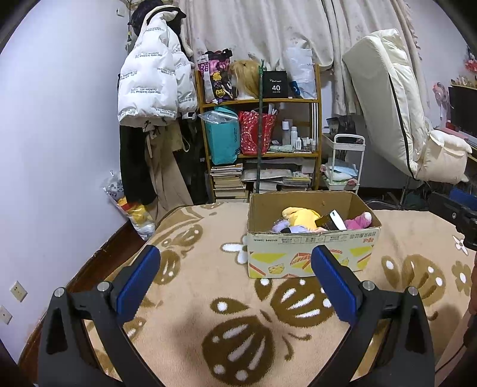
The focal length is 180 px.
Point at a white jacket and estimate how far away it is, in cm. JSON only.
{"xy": [155, 71], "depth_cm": 62.2}
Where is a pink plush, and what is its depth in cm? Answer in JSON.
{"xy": [359, 220], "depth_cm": 28.8}
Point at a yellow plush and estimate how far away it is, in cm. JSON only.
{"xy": [301, 217], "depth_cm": 35.7}
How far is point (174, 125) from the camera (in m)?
1.001
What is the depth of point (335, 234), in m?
0.250
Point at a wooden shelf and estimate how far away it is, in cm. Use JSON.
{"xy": [280, 154], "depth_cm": 102.9}
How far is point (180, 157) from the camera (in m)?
1.131
